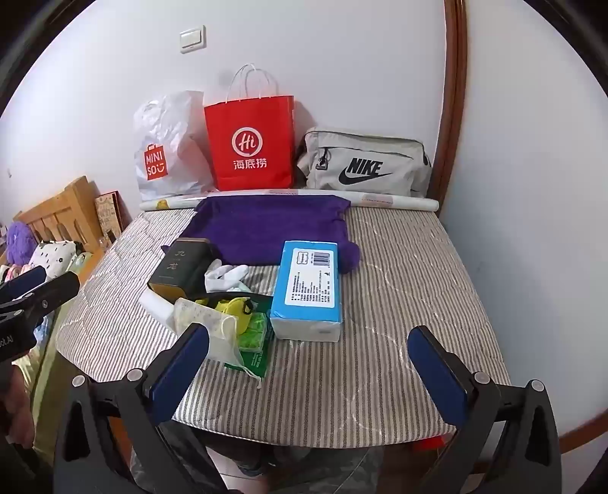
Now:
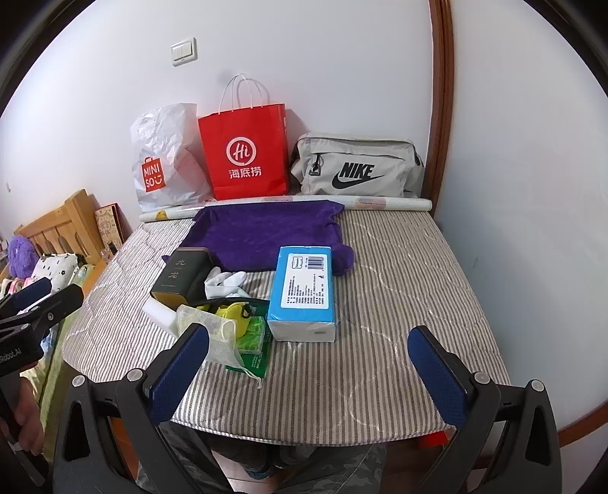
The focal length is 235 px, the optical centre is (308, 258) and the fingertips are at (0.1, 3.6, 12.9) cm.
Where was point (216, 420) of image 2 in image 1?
[213, 419]
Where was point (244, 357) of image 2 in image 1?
[244, 355]
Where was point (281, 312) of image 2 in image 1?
[285, 309]
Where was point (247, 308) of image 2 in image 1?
[248, 304]
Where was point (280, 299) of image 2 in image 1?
[284, 295]
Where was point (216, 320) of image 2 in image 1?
[216, 316]
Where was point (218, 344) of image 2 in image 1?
[218, 341]
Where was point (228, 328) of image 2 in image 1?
[228, 325]
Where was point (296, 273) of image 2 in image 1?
[301, 269]
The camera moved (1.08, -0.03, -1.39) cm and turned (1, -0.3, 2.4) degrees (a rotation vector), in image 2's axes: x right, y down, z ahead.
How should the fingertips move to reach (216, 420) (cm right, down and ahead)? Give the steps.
Same point in image 1: (213, 419)
Lens distortion: too large to triangulate
Estimated depth: about 23.9 cm
Right of the camera: about -12.2 cm
Down from the camera: about 21.4 cm
From the fingertips = (right, down, depth) - fingertips = (-12.2, 21.4, 23.9) - (0.1, 3.6, 12.9) = (-12.3, 17.8, 11.0) cm
If I closed now, would that point be between the fingertips? no
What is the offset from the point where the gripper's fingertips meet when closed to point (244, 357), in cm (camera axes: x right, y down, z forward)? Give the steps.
Same point in image 1: (244, 355)
Lens distortion: small
Corrected for the turn = (244, 355) rotated by (-1, 0.3, -2.4) degrees = (249, 362)
Disparity in x = 249 - 244 = 5 px, too small to triangulate
Estimated depth: about 30.1 cm
Right of the camera: about -9.0 cm
Down from the camera: about 14.0 cm
From the fingertips = (right, down, depth) - fingertips = (-9.0, 14.0, 30.1) - (0.1, 3.6, 12.9) = (-9.1, 10.4, 17.2) cm
If I closed now, would that point be between the fingertips? no
